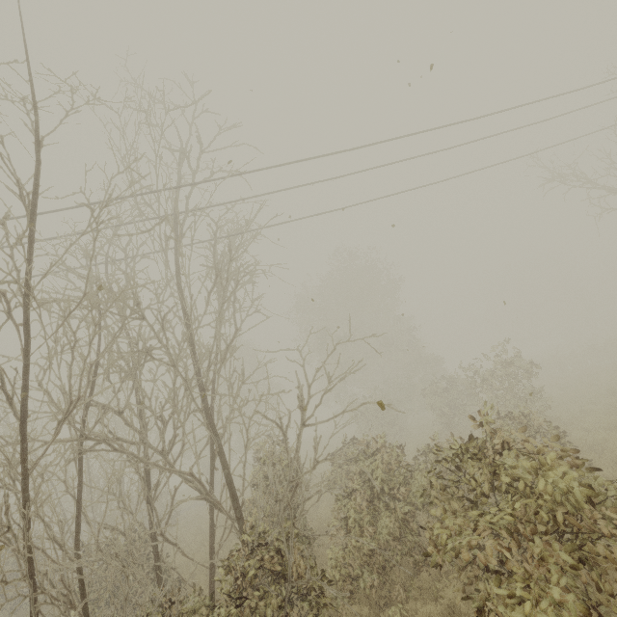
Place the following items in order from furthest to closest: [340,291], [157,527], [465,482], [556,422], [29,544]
[340,291] > [556,422] > [157,527] > [465,482] > [29,544]

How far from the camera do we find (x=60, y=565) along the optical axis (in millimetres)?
4152

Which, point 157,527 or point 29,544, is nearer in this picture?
point 29,544

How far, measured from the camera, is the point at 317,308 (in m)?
31.4

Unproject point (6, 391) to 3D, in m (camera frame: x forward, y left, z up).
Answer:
(3.87, 3.79, -1.05)

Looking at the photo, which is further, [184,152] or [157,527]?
[184,152]

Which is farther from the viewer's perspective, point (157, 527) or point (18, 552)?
point (157, 527)

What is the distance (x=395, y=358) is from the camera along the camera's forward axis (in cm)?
2939

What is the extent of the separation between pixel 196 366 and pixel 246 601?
13.8 feet

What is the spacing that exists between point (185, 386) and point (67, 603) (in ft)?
11.8

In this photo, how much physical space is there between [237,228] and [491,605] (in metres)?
11.0

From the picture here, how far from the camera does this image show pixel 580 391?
17.0m

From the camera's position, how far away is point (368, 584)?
6.42 metres

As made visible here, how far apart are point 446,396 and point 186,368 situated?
16.6m

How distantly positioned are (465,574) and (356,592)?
309 centimetres

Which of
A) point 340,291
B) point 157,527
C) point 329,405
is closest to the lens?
point 157,527

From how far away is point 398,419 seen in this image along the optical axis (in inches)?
910

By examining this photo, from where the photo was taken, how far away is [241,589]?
17.5ft

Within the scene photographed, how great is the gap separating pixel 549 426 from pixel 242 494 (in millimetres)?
8739

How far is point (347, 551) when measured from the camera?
23.0ft
